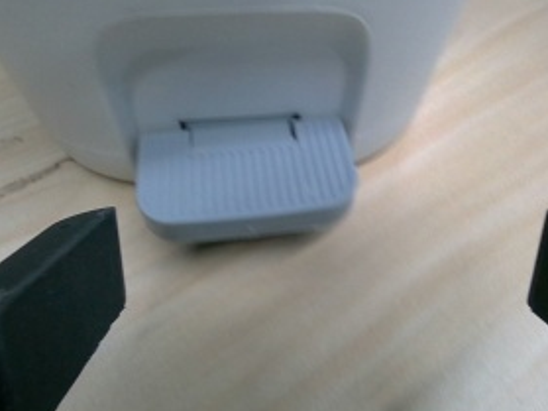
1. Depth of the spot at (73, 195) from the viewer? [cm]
16.3 cm
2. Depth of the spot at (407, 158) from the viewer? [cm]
17.6 cm
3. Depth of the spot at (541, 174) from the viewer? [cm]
17.2 cm
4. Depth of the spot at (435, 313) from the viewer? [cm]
13.9 cm
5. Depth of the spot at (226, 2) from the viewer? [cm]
9.6 cm
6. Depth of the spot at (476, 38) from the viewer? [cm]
22.4 cm
